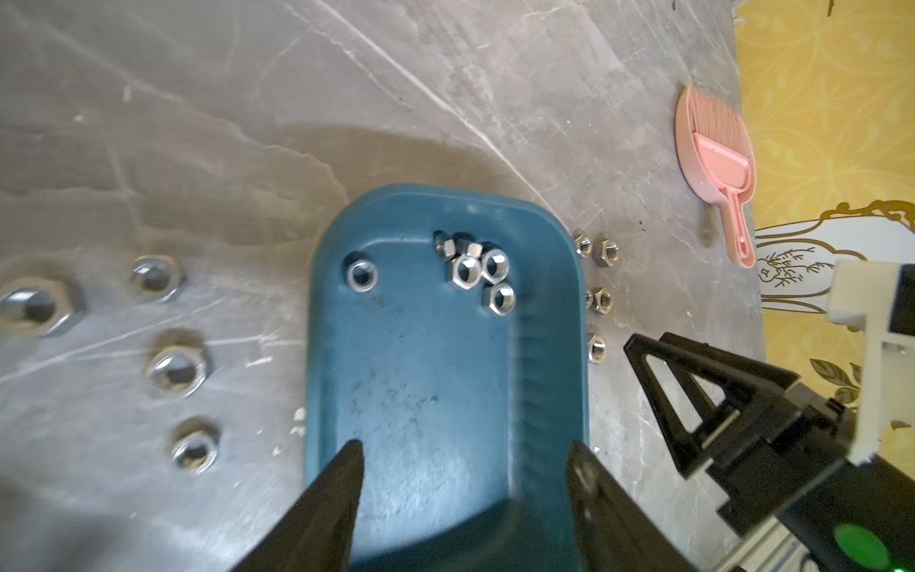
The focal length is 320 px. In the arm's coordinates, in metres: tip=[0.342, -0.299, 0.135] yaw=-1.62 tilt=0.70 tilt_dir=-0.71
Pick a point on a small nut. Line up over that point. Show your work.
Small nut: pixel (605, 255)
Going straight down, the gripper lands at: (370, 372)
Error right in the image: about 0.213 m
Error up in the image: about 0.082 m
Image right, in the arm's axes = (cos(yaw), sin(yaw)) = (cos(-1.62), sin(-1.62)) = (-0.049, -0.999)
Image up, in the arm's axes = (-sin(yaw), cos(yaw)) = (0.999, -0.049)
Move = error right * image right + error up * image up = 0.213 * (-0.049, -0.999) + 0.082 * (0.999, -0.049) = (0.071, -0.217) m
Goal = tip + move = (0.342, -0.299) + (0.071, -0.217) = (0.413, -0.516) m
Length of the move = sqrt(0.071^2 + (-0.217)^2) = 0.228 m
Lined up before moving (within 0.02 m)? 0.228 >= 0.02, so no
